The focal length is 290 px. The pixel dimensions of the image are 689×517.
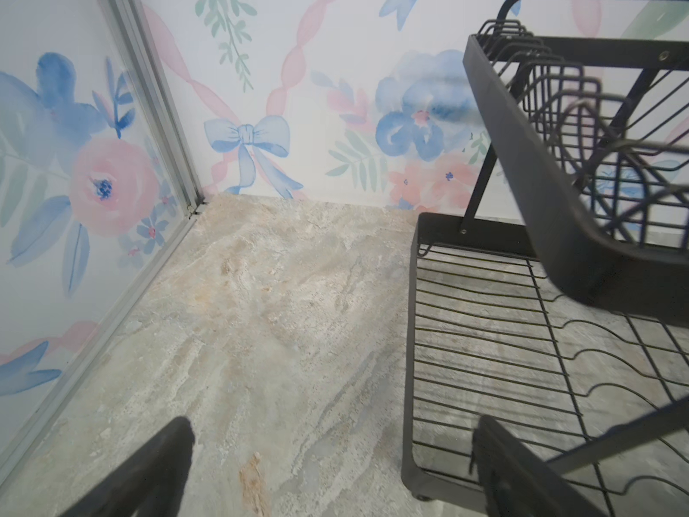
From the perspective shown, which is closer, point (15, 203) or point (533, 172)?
point (533, 172)

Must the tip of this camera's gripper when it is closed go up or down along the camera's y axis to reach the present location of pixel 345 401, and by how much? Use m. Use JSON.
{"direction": "down", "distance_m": 0.079}

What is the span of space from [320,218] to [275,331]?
207 millimetres

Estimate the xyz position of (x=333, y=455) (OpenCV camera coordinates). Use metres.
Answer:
(-0.010, 0.162, 0.251)

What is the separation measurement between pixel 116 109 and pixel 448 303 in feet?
1.647

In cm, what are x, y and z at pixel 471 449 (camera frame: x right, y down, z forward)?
(11.2, 15.9, 25.9)

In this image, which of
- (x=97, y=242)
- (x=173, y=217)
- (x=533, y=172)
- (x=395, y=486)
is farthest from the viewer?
(x=173, y=217)

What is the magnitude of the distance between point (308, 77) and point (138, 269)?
0.370 meters

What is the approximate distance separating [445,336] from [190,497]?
281 mm

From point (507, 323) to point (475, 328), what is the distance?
4.0cm

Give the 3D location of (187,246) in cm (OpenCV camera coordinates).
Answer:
(-23.5, -1.6, 42.2)

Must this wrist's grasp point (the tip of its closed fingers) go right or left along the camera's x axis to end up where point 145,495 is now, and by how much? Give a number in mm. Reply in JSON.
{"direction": "left", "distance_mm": 44}

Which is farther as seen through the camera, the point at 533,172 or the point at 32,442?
the point at 32,442

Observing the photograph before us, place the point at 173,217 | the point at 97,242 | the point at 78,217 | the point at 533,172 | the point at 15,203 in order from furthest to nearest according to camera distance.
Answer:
the point at 173,217 > the point at 97,242 > the point at 78,217 > the point at 15,203 > the point at 533,172

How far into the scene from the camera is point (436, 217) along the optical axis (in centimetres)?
38.5

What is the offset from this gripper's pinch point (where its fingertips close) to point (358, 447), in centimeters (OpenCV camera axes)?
(1.7, 10.6, 16.3)

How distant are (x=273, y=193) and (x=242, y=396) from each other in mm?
340

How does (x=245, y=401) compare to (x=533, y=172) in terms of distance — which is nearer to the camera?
(x=533, y=172)

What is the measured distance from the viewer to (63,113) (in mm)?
316

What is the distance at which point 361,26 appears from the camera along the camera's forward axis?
1.199ft

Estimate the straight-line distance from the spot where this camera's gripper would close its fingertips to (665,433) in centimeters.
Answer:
11.1

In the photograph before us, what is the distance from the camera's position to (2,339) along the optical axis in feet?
0.871

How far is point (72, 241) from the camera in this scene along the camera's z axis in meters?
0.334

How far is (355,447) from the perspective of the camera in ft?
0.841

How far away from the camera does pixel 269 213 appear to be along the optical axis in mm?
482

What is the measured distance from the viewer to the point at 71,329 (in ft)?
1.087

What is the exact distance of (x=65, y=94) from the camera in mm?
318
